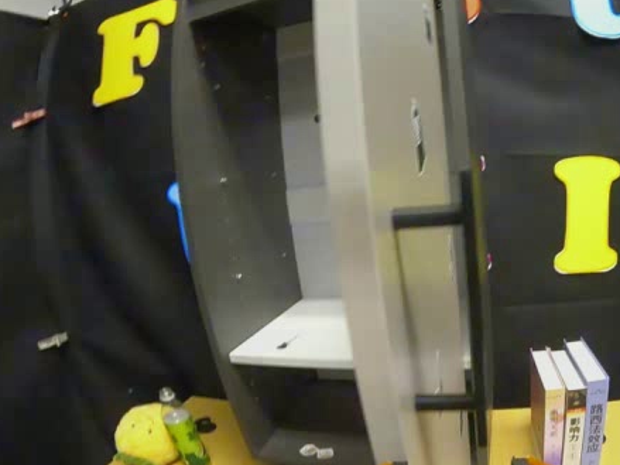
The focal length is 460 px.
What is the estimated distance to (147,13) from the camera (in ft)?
3.471

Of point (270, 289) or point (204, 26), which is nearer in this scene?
point (204, 26)

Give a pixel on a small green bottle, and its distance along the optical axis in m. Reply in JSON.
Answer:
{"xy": [185, 434], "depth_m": 0.752}

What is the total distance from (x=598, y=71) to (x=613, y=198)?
0.303 meters

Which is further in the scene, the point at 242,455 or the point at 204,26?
the point at 242,455

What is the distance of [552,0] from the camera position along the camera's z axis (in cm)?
74.0

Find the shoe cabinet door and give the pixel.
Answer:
(387, 208)

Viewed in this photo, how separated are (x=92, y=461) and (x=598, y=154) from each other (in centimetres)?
157.4

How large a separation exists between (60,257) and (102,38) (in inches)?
26.62

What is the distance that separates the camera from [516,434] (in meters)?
0.685

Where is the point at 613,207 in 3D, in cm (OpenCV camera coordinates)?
(58.4, -6.9, 76.3)

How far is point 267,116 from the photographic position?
0.804 meters

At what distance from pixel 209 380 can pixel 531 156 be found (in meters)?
0.943

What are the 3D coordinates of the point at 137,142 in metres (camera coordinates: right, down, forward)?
(-0.452, -0.261, 1.109)

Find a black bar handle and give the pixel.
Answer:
(476,294)

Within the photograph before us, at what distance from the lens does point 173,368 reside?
1.130 m

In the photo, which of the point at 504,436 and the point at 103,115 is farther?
the point at 103,115

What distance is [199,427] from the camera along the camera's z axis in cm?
93.7

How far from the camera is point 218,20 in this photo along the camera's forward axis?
24.69 inches

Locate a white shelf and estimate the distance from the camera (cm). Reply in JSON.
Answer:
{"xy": [295, 334], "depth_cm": 69.8}

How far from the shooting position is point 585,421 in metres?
0.498
